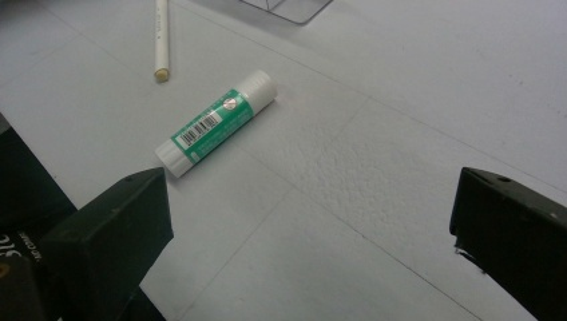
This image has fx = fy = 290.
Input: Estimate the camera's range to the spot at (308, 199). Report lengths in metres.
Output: ~0.191 m
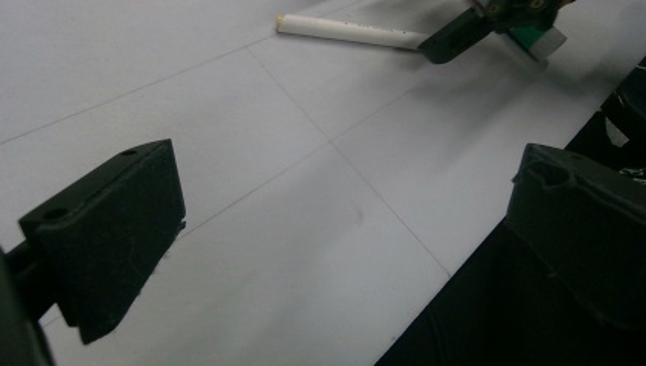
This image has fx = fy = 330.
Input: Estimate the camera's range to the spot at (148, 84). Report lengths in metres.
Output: ~0.199 m
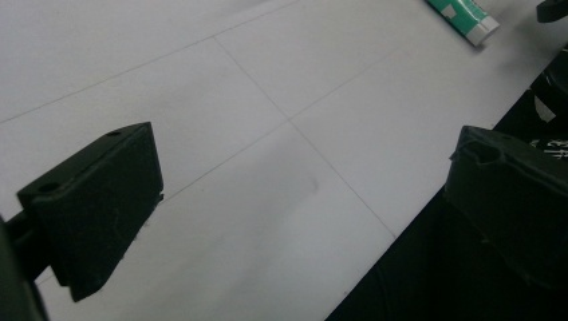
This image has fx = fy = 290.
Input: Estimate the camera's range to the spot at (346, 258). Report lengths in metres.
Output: ~0.175 m
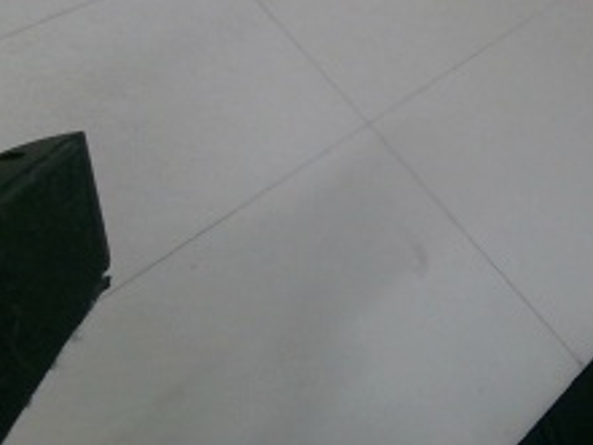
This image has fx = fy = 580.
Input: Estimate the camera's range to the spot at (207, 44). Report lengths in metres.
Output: ~0.208 m
